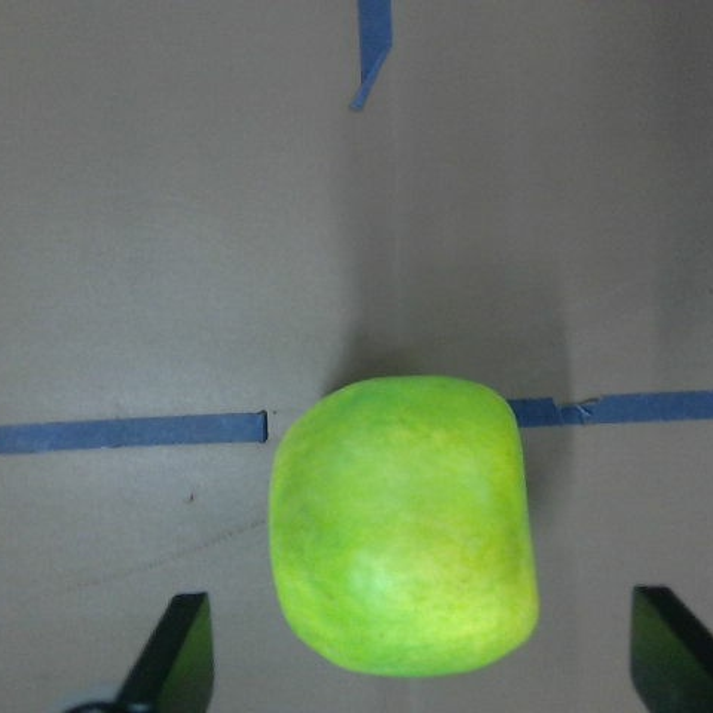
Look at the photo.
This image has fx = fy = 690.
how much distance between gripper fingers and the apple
approximately 1.1 cm
